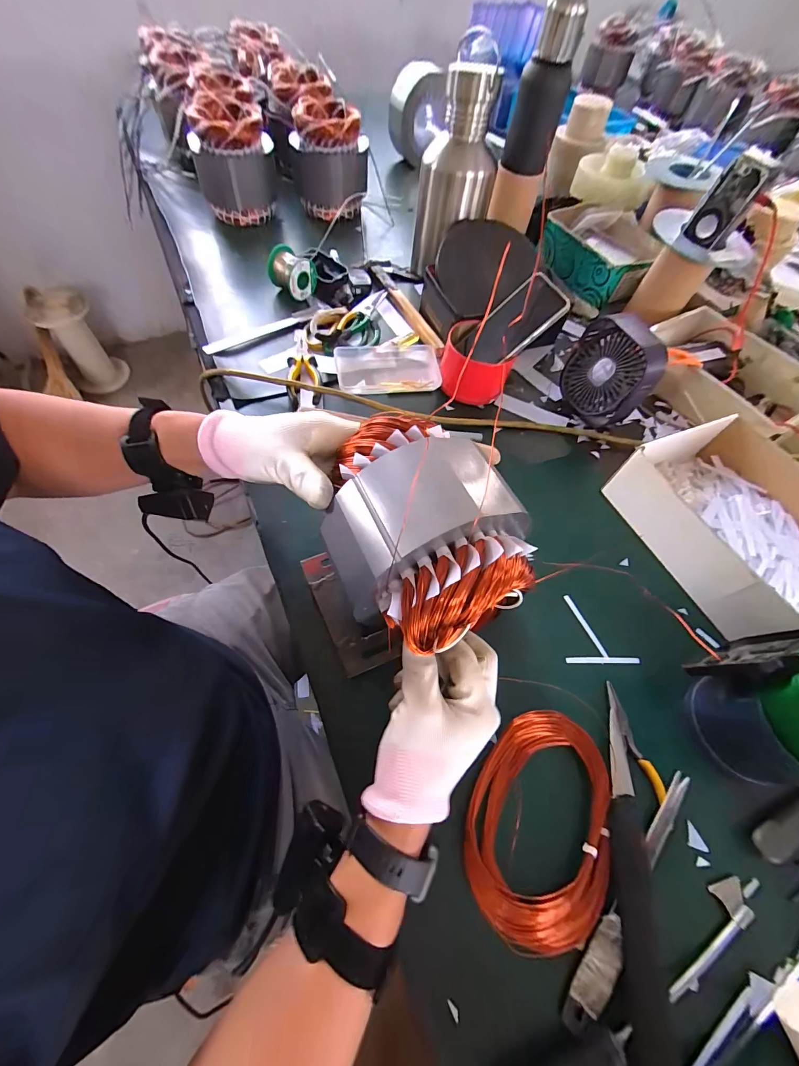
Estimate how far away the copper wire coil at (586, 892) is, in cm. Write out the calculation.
Edges: (535, 711), (535, 956)
Physical size ~ 21.1 cm
Size in pixels = 956 - 711 = 245 px
Focal length ~ 370 px
Depth = focal length * physical size / size in pixels = 370 * 21.1 / 245 = 31.9 cm
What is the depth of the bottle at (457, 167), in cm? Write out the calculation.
Edges: (485, 30), (419, 275)
Physical size ~ 41.8 cm
Size in pixels = sqrt((485 - 419)**2 + (275 - 30)**2) = 254 px
Depth = focal length * physical size / size in pixels = 370 * 41.8 / 254 = 60.9 cm
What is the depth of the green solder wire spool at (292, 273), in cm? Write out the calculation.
Edges: (268, 259), (316, 287)
Physical size ~ 9.6 cm
Size in pixels = sqrt((316 - 268)**2 + (287 - 259)**2) = 56 px
Depth = focal length * physical size / size in pixels = 370 * 9.6 / 56 = 63.4 cm
